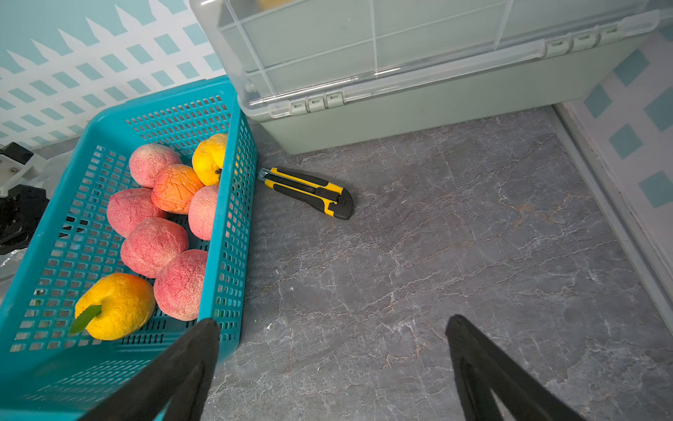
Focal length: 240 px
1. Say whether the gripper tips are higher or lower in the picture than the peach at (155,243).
The gripper tips are lower in the picture.
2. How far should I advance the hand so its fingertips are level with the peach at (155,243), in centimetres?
17.7 cm forward.
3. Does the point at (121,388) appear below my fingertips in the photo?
Yes.
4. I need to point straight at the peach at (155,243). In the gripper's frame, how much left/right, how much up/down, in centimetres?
In the gripper frame, pointing the fingers straight at the peach at (155,243) calls for a shift of 22.1 cm to the left and 8.4 cm down.
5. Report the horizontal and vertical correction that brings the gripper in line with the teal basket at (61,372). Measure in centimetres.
Slide 30.5 cm to the left and 18.9 cm down.
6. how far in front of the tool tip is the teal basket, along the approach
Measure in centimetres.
It's 9.3 cm.
